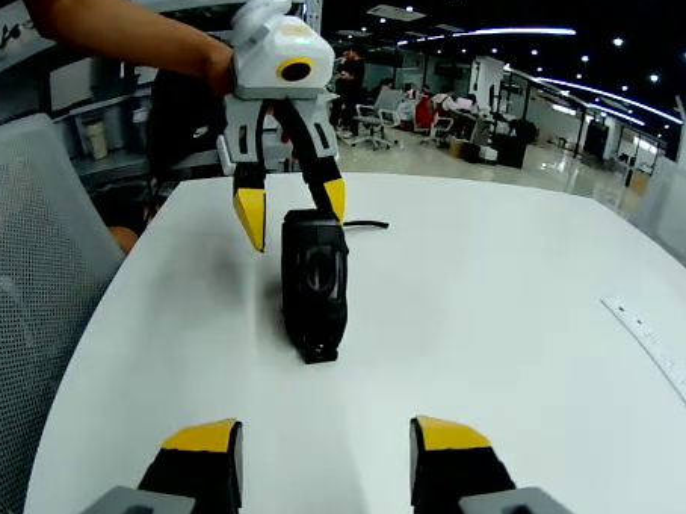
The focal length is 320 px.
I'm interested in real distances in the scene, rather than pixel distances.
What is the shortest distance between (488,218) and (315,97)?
0.362 meters

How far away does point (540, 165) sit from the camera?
14.820 ft

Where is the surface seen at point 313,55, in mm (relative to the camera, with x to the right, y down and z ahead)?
(-20, -148, 200)

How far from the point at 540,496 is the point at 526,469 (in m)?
0.145

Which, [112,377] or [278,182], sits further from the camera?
[278,182]

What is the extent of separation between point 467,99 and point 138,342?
19.353ft

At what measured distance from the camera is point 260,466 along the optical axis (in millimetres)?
148

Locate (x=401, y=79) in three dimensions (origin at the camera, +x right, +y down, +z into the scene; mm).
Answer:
(1130, -3380, 5353)

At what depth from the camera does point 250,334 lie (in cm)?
23.7

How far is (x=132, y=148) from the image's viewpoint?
1.067 meters

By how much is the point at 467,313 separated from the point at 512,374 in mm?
77

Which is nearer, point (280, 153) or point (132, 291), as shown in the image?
point (132, 291)

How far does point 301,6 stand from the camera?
2.598ft

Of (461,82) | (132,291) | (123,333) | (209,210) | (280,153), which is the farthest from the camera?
(461,82)

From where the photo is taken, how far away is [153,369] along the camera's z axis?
0.192 metres

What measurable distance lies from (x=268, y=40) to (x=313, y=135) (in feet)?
0.302

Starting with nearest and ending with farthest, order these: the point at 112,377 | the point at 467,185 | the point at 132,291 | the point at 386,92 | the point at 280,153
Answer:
the point at 112,377, the point at 132,291, the point at 467,185, the point at 280,153, the point at 386,92

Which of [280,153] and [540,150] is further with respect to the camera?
[540,150]

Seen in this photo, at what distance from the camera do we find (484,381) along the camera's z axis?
0.695ft

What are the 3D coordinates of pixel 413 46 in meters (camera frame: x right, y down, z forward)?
(1.396, -4.091, 5.124)

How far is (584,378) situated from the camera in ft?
0.690

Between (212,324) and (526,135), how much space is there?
215.81 inches

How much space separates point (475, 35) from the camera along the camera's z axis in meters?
4.612
